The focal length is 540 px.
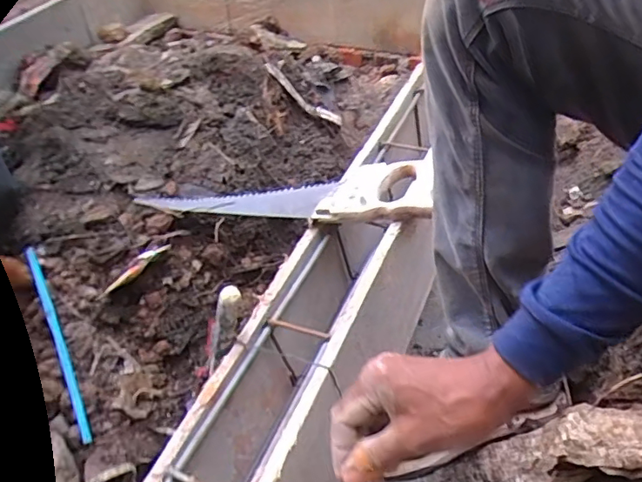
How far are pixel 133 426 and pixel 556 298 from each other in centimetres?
49.4

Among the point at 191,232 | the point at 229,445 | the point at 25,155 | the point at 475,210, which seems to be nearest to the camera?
the point at 475,210

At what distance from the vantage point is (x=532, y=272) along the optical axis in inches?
21.14

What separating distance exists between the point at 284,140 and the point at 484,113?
54.9 centimetres

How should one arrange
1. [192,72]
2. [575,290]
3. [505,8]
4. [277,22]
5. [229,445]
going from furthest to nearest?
[277,22] > [192,72] > [229,445] > [505,8] > [575,290]

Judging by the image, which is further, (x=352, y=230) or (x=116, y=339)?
(x=352, y=230)

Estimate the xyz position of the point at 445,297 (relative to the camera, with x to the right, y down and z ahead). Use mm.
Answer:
(136, 62, 590)

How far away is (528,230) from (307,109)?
616 millimetres

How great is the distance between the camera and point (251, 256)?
30.79 inches

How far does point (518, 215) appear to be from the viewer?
19.71 inches

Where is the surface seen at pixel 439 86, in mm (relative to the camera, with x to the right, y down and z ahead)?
(100, -130, 456)

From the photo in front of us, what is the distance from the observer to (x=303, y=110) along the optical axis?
101.5cm

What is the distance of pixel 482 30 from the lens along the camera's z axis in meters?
0.402

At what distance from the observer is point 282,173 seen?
2.963 ft

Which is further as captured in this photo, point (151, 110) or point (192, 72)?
point (192, 72)

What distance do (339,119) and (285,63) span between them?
150 mm

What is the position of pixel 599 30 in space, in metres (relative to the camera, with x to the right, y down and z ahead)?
(0.197, -0.149, 0.384)

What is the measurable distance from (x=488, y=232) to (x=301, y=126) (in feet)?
1.840

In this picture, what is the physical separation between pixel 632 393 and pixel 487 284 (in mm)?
188

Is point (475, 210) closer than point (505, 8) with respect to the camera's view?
No

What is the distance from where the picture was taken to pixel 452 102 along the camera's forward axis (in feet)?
1.481

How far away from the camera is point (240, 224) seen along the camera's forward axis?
771 millimetres

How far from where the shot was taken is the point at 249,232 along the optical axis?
0.778 metres
